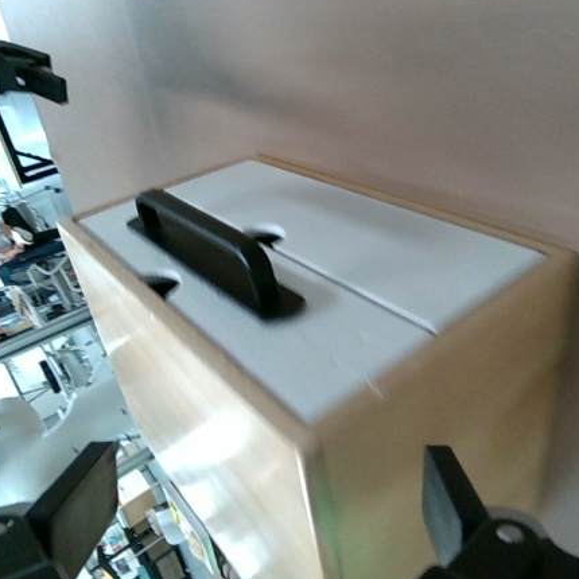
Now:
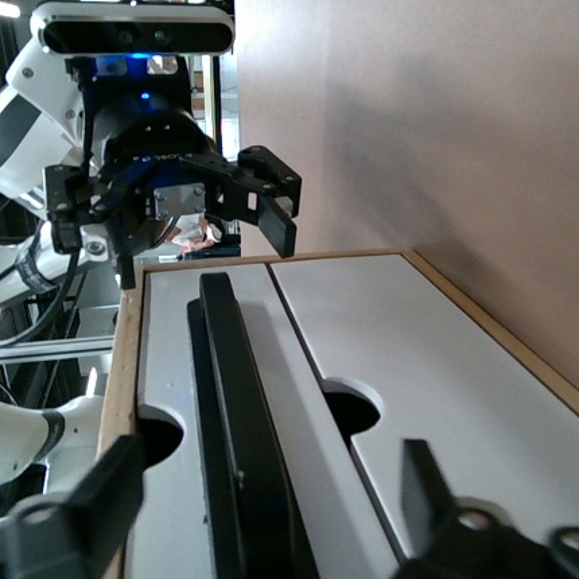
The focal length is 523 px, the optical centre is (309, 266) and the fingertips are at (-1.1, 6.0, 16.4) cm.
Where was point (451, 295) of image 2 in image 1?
[298, 171]
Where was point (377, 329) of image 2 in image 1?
[260, 198]
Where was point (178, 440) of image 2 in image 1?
[176, 286]
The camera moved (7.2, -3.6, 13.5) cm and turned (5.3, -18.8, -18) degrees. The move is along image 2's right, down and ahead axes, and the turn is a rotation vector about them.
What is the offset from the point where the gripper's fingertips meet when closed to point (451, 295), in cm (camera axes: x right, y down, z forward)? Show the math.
In image 1: (298, 171)
Lens distortion: small
With the camera's turn undone = (298, 171) rotated by (-5.3, 18.8, 18) degrees = (495, 245)
Disparity in y = 245 - 295 = -50 px
Pixels from centre = 245 - 266 = -21 px
Depth = (focal length × move down - pixels from centre × move ahead) / disparity = (523 × (-3.6) - (-21) × 13.5) / (-50) = (-1882.8 - (-283.5)) / (-50) = -1599.3 / (-50) = 32.0 cm
Right of the camera = (x - centre x) × depth / focal length = (451 - 309) × 32.0 / 523 = 8.7 cm
Down from the camera = (y - centre y) × depth / focal length = (295 - 266) × 32.0 / 523 = 1.8 cm
From the fingertips = (right, down, depth) - fingertips = (8.7, 1.8, 32.0) - (-1.1, 6.0, 16.4) = (9.8, -4.2, 15.6) cm
Between the fingers? no
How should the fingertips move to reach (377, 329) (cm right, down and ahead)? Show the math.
In image 1: (260, 198)
Lens distortion: small
With the camera's turn undone = (260, 198) rotated by (-5.3, 18.8, 18) degrees = (448, 260)
Disparity in x = 448 - 377 = 71 px
Pixels from centre = 448 - 309 = 139 px
Depth = (focal length × move right - pixels from centre × move ahead) / disparity = (523 × 7.2 - 139 × 13.5) / 71 = (3765.6 - 1876.5) / 71 = 1889.1 / 71 = 26.6 cm
Right of the camera = (x - centre x) × depth / focal length = (377 - 309) × 26.6 / 523 = 3.5 cm
Down from the camera = (y - centre y) × depth / focal length = (329 - 266) × 26.6 / 523 = 3.2 cm
From the fingertips = (right, down, depth) - fingertips = (3.5, 3.2, 26.6) - (-1.1, 6.0, 16.4) = (4.6, -2.8, 10.2) cm
Between the fingers? no
